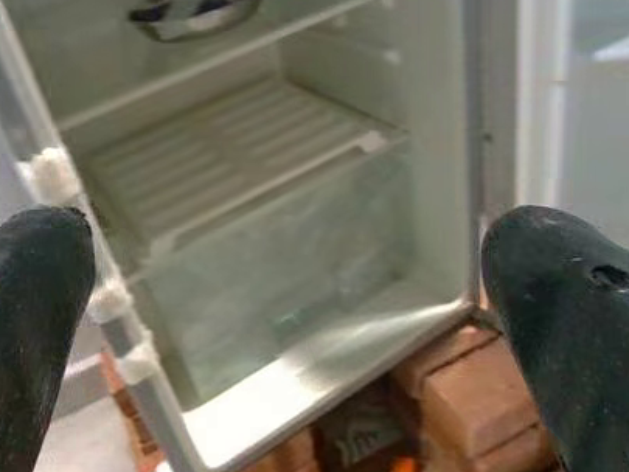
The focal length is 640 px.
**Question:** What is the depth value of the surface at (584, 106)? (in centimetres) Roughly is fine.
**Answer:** 56

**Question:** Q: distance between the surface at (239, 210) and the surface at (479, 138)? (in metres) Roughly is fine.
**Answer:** 0.26

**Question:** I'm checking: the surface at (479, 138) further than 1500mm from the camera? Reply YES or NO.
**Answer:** NO.

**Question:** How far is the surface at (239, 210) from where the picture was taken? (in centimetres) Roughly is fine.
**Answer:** 68

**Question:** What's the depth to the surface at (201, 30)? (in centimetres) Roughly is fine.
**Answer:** 63

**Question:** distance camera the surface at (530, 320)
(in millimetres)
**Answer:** 92

